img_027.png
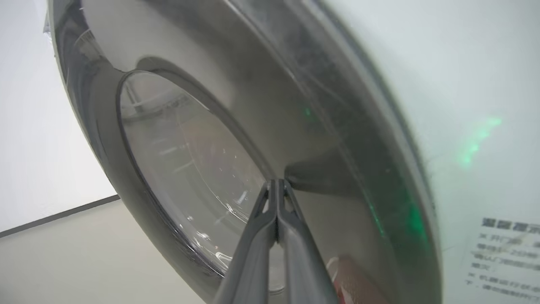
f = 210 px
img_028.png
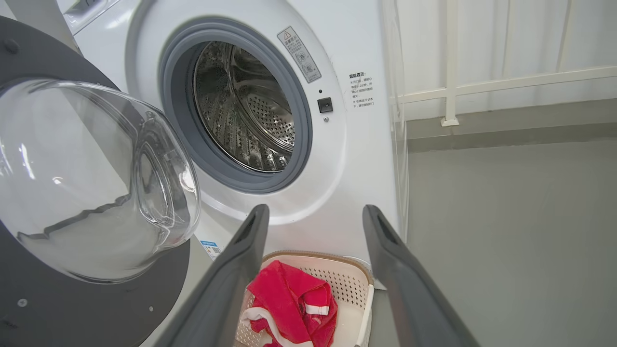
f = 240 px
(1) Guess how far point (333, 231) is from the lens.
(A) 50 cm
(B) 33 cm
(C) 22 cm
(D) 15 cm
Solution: (A) 50 cm
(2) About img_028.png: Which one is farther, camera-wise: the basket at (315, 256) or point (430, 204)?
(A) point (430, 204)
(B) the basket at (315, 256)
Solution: (A) point (430, 204)
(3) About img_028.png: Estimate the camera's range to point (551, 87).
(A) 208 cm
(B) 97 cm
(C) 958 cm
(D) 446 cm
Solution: (B) 97 cm
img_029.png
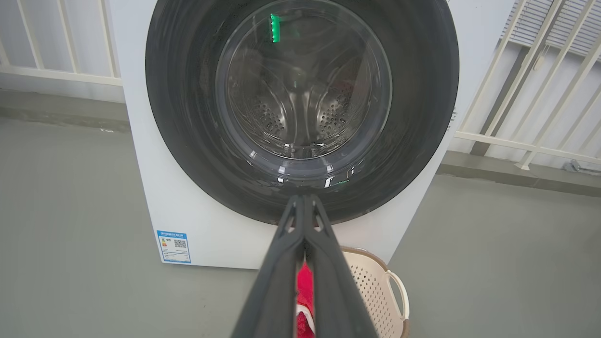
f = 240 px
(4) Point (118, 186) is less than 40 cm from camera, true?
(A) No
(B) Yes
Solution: (A) No
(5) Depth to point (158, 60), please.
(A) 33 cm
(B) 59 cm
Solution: (A) 33 cm
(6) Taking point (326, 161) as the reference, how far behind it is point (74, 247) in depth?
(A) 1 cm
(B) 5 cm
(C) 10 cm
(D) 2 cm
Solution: (C) 10 cm
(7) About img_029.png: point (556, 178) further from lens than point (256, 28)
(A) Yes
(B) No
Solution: (A) Yes
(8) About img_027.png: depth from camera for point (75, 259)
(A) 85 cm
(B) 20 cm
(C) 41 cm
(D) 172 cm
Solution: (A) 85 cm
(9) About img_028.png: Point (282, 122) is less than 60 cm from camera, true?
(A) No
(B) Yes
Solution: (A) No
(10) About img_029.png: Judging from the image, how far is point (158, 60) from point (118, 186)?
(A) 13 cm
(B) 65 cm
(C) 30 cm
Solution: (B) 65 cm
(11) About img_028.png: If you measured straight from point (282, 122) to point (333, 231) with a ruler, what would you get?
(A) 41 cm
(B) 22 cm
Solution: (A) 41 cm
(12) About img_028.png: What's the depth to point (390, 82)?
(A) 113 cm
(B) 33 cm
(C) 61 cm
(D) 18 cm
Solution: (B) 33 cm
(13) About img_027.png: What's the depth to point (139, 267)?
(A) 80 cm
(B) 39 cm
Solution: (A) 80 cm
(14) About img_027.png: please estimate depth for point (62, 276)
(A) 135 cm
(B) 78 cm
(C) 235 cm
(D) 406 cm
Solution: (B) 78 cm
